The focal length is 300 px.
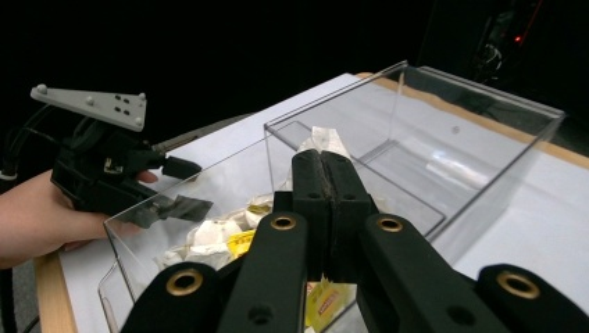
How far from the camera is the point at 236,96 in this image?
1.051m

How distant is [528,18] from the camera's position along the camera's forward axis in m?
1.522

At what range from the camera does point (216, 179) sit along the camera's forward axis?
240 millimetres

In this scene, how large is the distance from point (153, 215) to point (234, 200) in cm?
7.0

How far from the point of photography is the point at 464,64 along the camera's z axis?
4.412ft

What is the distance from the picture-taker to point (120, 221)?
0.655 ft

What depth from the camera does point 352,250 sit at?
0.081m

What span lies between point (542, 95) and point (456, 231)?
185.8 centimetres

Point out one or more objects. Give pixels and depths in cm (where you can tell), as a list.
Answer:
- box (479, 89): 27.8 cm
- white sachet (321, 140)

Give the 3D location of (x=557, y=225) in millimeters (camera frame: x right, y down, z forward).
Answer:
(256, 58, 291)

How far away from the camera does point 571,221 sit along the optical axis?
11.55 inches

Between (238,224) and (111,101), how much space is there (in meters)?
0.141

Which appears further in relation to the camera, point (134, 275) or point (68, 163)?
point (68, 163)

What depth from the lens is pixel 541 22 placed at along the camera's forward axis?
4.866 ft

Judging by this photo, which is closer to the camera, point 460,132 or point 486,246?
point 486,246

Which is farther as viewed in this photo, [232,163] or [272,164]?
[272,164]

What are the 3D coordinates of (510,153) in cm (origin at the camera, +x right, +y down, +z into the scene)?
(20.6, -1.2, 28.6)

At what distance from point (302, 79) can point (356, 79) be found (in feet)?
2.291
